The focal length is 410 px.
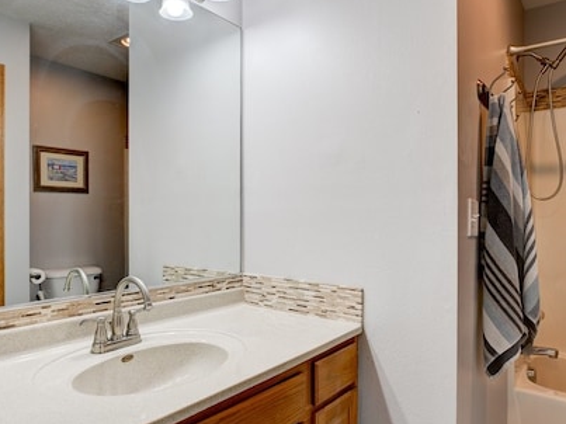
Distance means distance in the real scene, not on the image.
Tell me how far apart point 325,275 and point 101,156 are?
905mm

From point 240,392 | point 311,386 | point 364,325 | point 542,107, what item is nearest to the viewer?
point 240,392

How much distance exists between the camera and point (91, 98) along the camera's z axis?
4.53 ft

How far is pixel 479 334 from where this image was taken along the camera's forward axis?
148 cm

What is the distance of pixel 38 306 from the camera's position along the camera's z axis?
3.86 feet

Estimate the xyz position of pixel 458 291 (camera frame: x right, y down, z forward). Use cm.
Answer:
(54, 24, 125)

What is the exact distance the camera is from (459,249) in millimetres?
1263

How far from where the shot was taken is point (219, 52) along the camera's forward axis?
1.77m

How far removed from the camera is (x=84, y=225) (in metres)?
1.38

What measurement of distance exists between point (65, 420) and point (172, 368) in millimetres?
515

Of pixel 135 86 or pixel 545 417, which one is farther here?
pixel 545 417

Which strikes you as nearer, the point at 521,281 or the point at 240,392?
the point at 240,392

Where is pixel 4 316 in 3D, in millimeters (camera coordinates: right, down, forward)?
(-754, 284, 1105)

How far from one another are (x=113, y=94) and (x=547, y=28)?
2537 mm

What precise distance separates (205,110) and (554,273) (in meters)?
2.23

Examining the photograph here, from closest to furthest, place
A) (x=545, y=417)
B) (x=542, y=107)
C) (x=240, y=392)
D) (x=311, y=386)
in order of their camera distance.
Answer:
(x=240, y=392), (x=311, y=386), (x=545, y=417), (x=542, y=107)

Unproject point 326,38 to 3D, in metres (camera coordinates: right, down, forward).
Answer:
(0.16, -0.65, 1.52)

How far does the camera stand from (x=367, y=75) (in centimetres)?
142

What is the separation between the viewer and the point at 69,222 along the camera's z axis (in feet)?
4.40

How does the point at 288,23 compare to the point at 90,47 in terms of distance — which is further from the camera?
the point at 288,23

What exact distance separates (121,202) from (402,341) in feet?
3.59

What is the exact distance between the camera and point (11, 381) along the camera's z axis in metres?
0.94

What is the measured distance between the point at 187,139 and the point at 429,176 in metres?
1.00
